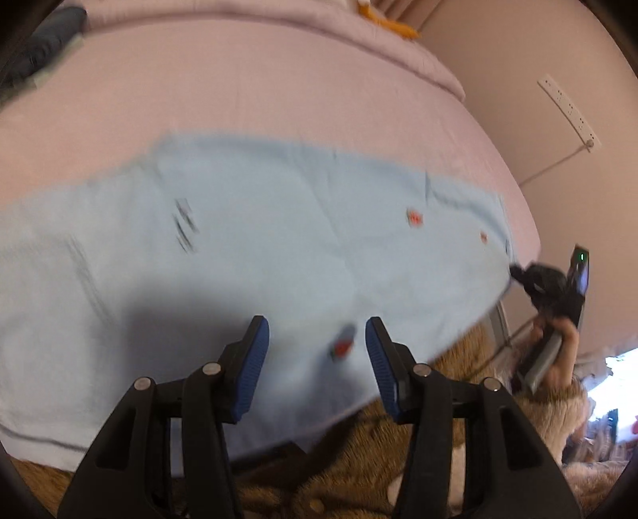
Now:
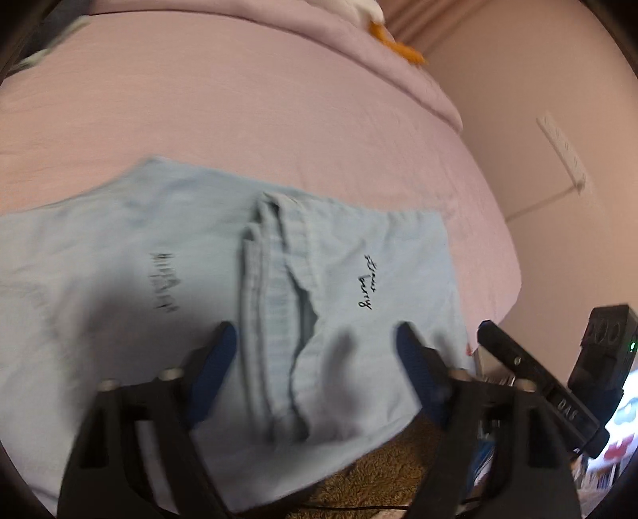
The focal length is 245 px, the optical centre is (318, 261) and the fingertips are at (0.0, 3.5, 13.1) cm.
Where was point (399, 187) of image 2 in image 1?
[399, 148]
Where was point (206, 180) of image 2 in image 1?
[218, 148]
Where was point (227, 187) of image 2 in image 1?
[238, 153]
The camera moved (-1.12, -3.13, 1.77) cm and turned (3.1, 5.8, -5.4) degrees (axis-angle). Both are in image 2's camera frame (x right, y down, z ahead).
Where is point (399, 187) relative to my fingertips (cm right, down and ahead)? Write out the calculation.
In image 1: (399, 148)
Lens distortion: too large to triangulate
Estimated depth ≈ 28.1 cm
Right of the camera ≈ 10.0 cm
Down from the camera ≈ -9.1 cm
From the fingertips = (right, down, depth) − fingertips = (10.0, -9.1, 28.1) − (0.0, 3.5, 13.1) = (10.0, -12.6, 15.0) cm
Between the fingers? no
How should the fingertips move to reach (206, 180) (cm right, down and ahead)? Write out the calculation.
In image 1: (218, 148)
Lens distortion: too large to triangulate
Estimated depth ≈ 13.1 cm
Right of the camera ≈ -6.7 cm
Down from the camera ≈ -4.9 cm
From the fingertips = (right, down, depth) − fingertips = (-6.7, -4.9, 13.1) − (0.0, 3.5, 13.1) = (-6.7, -8.4, 0.0) cm
Between the fingers? no
